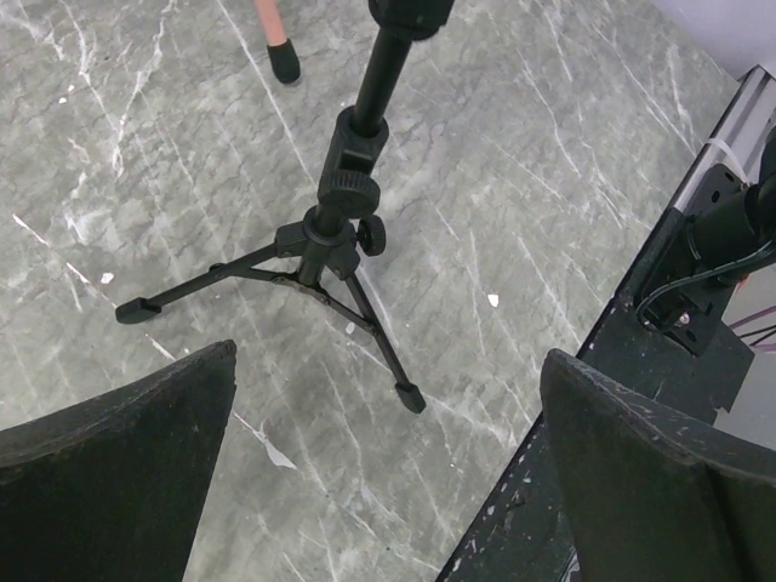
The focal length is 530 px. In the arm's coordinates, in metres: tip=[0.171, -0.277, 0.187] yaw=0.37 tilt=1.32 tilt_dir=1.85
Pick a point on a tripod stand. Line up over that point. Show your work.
Tripod stand: at (318, 239)
Going straight down, the gripper lands at: (298, 439)
Gap right in the picture ≈ -0.012 m (measured parallel to the ground, though from here the point appears right of the landing spot)
Gap up in the picture ≈ 0.080 m
Picture right, in the arm's axes = (cos(yaw), sin(yaw)) = (cos(0.37), sin(0.37)) = (0.932, 0.362)
Picture up, in the arm's axes = (-sin(yaw), cos(yaw)) = (-0.362, 0.932)
Move = gap right * picture right + gap up * picture up = -0.012 * (0.932, 0.362) + 0.080 * (-0.362, 0.932) = (-0.040, 0.070) m
Target = tip + move = (0.171, -0.277) + (-0.040, 0.070) = (0.131, -0.207) m
Distance to move = sqrt((-0.040)^2 + 0.070^2) = 0.081 m
Lined up already (within 0.02 m)? 0.081 >= 0.02, so no
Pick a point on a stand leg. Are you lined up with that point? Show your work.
Stand leg: at (140, 309)
Going straight down, the gripper lands at: (298, 439)
Gap right in the picture ≈ -0.093 m
Gap up in the picture ≈ 0.059 m
Picture right, in the arm's axes = (cos(yaw), sin(yaw)) = (cos(0.37), sin(0.37)) = (0.932, 0.362)
Picture up, in the arm's axes = (-sin(yaw), cos(yaw)) = (-0.362, 0.932)
Move = gap right * picture right + gap up * picture up = -0.093 * (0.932, 0.362) + 0.059 * (-0.362, 0.932) = (-0.108, 0.021) m
Target = tip + move = (0.171, -0.277) + (-0.108, 0.021) = (0.063, -0.256) m
Distance to move = sqrt((-0.108)^2 + 0.021^2) = 0.110 m
Lined up (within 0.02 m)? 0.110 >= 0.02, so no
